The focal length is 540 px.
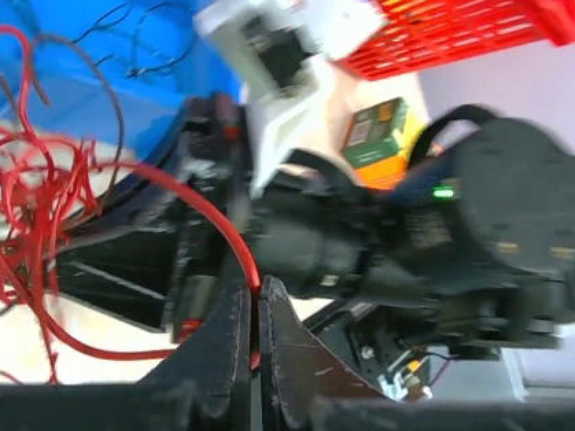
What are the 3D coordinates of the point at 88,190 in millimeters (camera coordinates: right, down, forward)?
(-88, -11, 231)

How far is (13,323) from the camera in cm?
33.3

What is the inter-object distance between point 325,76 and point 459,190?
5.9cm

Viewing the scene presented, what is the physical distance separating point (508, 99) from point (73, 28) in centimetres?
63.0

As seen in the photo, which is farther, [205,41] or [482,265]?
[205,41]

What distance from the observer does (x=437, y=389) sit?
0.700 m

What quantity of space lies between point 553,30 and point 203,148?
0.455 meters

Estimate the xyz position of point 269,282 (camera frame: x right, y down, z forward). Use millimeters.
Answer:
(-5, 17, 141)

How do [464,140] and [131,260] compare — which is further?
[131,260]

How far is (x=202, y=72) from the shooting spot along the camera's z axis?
462 millimetres

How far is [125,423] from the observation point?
0.105 ft

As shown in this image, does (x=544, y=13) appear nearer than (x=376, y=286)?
No

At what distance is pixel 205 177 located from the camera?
0.199 meters

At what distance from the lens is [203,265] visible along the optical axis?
0.728ft

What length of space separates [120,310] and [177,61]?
285 mm

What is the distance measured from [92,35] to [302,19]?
0.293 meters

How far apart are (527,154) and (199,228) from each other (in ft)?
0.403

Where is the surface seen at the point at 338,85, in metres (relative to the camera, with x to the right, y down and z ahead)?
(0.060, -0.156, 0.652)

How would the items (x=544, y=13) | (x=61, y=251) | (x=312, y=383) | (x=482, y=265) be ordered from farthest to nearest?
(x=544, y=13) → (x=61, y=251) → (x=482, y=265) → (x=312, y=383)

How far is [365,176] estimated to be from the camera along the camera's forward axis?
0.641m

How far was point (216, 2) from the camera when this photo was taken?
0.567ft

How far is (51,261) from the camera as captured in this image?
226mm

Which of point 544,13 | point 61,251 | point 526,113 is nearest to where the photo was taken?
point 61,251
